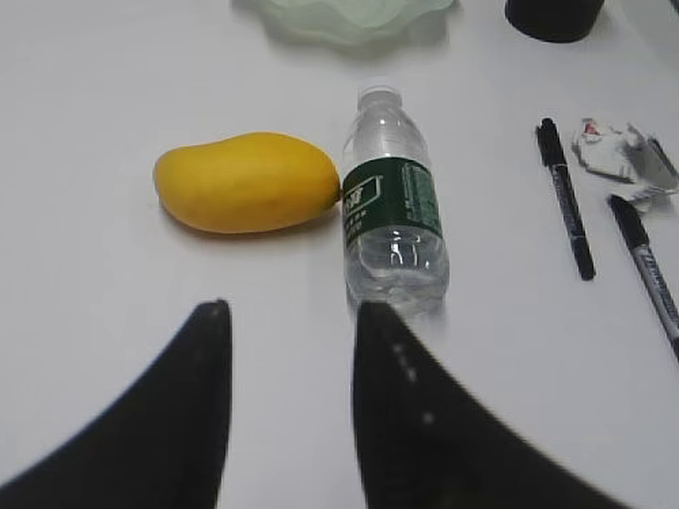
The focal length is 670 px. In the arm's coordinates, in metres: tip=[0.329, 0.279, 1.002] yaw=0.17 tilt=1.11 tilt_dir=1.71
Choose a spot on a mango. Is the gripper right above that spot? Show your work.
Mango: pixel (246, 182)
Spot straight below the gripper: below the picture
Offset right in the picture ≈ -0.010 m
Offset up in the picture ≈ 0.214 m
Picture right, in the arm's axes = (cos(yaw), sin(yaw)) = (cos(0.17), sin(0.17)) = (0.986, 0.169)
Picture up, in the arm's axes = (-sin(yaw), cos(yaw)) = (-0.169, 0.986)
Move = offset right × picture right + offset up × picture up = -0.010 × (0.986, 0.169) + 0.214 × (-0.169, 0.986) = (-0.046, 0.209) m
Goal = tip + move = (0.329, 0.279) + (-0.046, 0.209) = (0.283, 0.488) m
Length of the move = √((-0.046)² + 0.209²) = 0.214 m
Lined up (within 0.02 m)? 0.214 ≥ 0.02, so no
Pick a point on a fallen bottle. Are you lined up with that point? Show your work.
Fallen bottle: pixel (393, 216)
Spot straight below the gripper: below the picture
Offset right in the picture ≈ 0.076 m
Offset up in the picture ≈ 0.186 m
Picture right, in the arm's axes = (cos(yaw), sin(yaw)) = (cos(0.17), sin(0.17)) = (0.986, 0.169)
Picture up, in the arm's axes = (-sin(yaw), cos(yaw)) = (-0.169, 0.986)
Move = offset right × picture right + offset up × picture up = 0.076 × (0.986, 0.169) + 0.186 × (-0.169, 0.986) = (0.044, 0.196) m
Goal = tip + move = (0.329, 0.279) + (0.044, 0.196) = (0.373, 0.475) m
Length of the move = √(0.044² + 0.196²) = 0.201 m
Lined up (within 0.02 m)? 0.201 ≥ 0.02, so no
